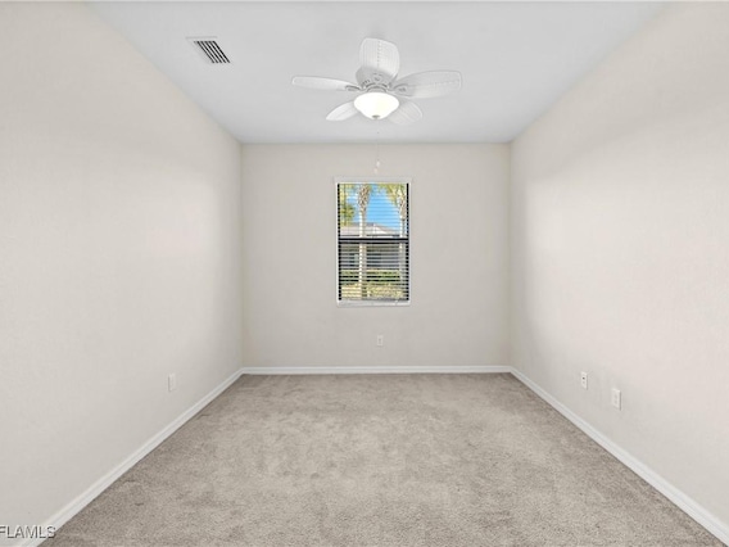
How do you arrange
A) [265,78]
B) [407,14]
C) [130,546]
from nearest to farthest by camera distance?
[130,546] < [407,14] < [265,78]

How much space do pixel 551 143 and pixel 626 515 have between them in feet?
9.34

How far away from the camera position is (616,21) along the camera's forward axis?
7.08 feet

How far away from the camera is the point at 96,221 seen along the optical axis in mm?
2172

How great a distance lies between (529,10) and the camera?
2078mm

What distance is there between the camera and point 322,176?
454 cm

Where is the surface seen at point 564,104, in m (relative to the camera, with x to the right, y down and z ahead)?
(1.66, -1.40, 3.17)

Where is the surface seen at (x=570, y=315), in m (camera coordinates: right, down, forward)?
(1.67, 0.34, 3.09)

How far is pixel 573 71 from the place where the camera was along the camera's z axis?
274 cm

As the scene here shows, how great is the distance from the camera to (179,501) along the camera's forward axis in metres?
2.10

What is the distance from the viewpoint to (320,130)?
4.02 meters

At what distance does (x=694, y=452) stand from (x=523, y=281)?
242cm

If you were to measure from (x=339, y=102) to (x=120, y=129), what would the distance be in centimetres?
168

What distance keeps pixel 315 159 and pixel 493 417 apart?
130 inches

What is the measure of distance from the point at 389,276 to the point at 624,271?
2.60 meters

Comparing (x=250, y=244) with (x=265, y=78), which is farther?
(x=250, y=244)

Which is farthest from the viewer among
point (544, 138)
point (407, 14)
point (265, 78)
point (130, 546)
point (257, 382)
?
point (257, 382)

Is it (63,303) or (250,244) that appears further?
(250,244)

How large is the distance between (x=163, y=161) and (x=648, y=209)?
10.5 ft

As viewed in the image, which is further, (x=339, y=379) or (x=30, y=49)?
(x=339, y=379)

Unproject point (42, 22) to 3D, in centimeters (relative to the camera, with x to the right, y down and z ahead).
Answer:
(-149, -116, 185)

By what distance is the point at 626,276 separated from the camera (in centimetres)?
237

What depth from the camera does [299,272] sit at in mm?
4575
